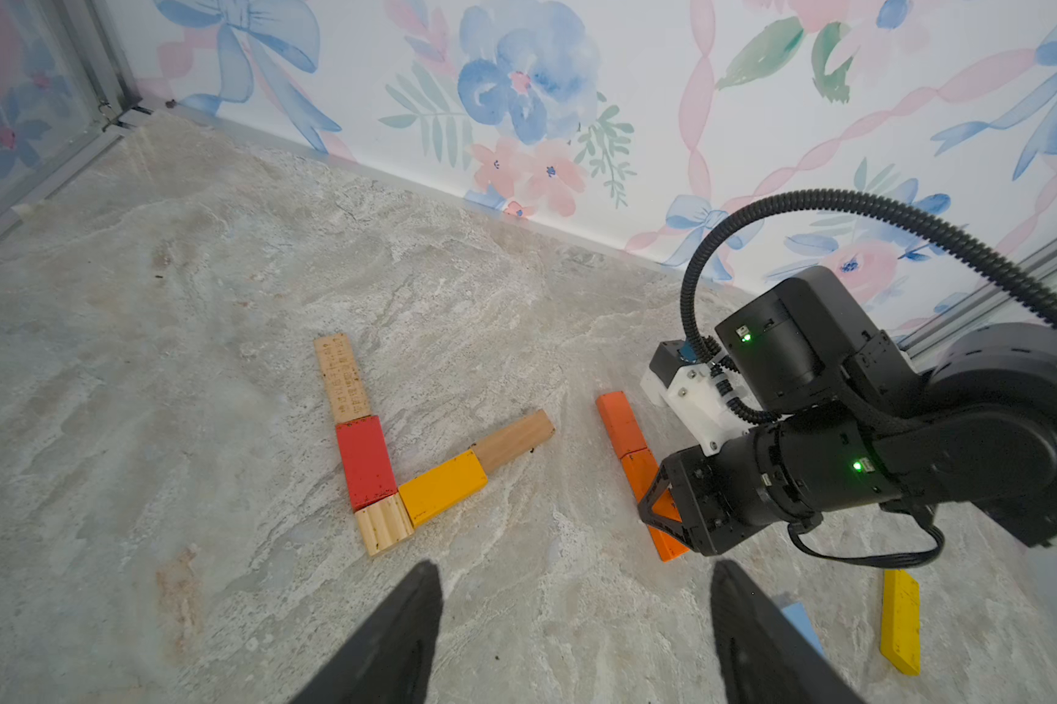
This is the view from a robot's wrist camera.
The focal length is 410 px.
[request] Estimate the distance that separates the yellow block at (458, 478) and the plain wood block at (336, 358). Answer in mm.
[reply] 134
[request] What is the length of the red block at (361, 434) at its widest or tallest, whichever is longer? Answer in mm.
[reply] 60
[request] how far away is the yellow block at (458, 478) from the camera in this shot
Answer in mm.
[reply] 316
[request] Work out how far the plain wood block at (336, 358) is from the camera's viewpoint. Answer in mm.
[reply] 330
